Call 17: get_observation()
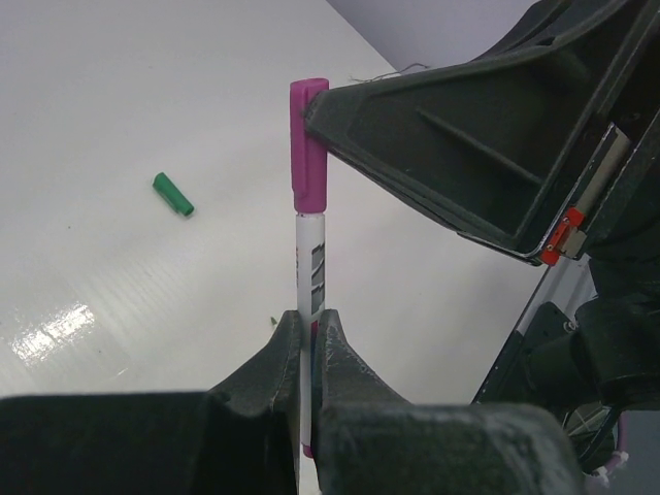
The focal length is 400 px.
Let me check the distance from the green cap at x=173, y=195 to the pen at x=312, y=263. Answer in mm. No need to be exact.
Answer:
I get 250 millimetres.
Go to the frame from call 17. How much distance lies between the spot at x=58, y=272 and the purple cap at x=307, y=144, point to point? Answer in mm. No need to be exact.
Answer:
I'd say 250 millimetres.
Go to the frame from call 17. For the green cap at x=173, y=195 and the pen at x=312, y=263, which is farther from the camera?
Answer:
The green cap, it's more distant.
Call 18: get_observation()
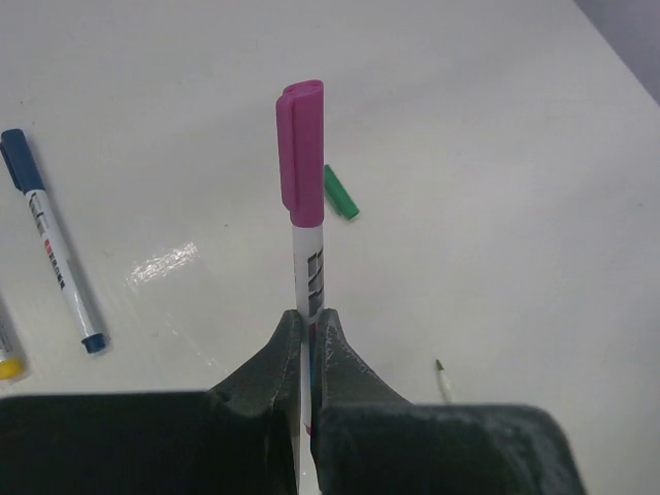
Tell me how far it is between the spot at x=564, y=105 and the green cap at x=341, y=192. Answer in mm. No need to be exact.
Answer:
They're about 280 millimetres apart.
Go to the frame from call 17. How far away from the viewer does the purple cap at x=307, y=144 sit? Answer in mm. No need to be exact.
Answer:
It's about 121 millimetres away.
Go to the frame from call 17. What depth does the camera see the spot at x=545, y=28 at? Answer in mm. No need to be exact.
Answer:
144 millimetres.
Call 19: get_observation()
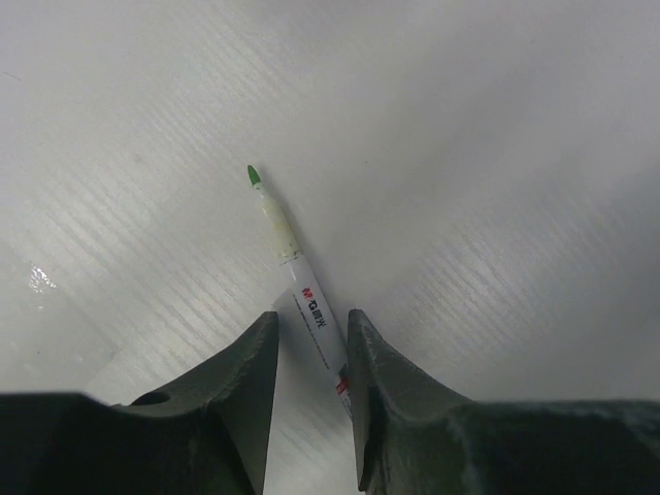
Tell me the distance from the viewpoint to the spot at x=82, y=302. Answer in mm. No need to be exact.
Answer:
The spot at x=82, y=302 sits about 149 millimetres away.
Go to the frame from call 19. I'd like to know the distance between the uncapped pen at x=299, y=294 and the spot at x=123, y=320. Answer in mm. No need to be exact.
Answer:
Looks like 67 millimetres.
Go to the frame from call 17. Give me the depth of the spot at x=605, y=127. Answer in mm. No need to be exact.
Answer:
Around 124 millimetres.
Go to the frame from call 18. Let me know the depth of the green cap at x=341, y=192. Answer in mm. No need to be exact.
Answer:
About 284 millimetres from the camera.
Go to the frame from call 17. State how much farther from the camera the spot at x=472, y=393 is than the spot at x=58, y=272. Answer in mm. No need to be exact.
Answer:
It's 94 millimetres farther away.
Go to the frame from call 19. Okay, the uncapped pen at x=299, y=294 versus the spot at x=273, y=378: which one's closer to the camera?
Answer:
The spot at x=273, y=378, I think.
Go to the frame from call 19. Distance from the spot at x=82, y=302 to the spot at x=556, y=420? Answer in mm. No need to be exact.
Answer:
Best guess: 162 millimetres.
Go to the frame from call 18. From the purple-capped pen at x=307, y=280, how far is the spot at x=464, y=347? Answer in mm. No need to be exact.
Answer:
Straight line: 189 millimetres.
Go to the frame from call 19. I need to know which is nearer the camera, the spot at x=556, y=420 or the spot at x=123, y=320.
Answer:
Pretty sure it's the spot at x=556, y=420.
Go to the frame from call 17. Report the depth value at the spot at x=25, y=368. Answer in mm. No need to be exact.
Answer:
Close to 245 millimetres.
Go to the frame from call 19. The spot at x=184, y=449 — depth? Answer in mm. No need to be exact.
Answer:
Roughly 51 millimetres from the viewpoint.
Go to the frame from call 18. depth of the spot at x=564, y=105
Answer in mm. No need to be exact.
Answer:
The camera is 404 millimetres from the spot at x=564, y=105.
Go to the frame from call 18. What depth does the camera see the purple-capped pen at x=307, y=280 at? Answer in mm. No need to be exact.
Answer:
I'd say 133 millimetres.
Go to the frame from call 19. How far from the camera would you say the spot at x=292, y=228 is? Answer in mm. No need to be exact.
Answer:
I'd estimate 144 millimetres.
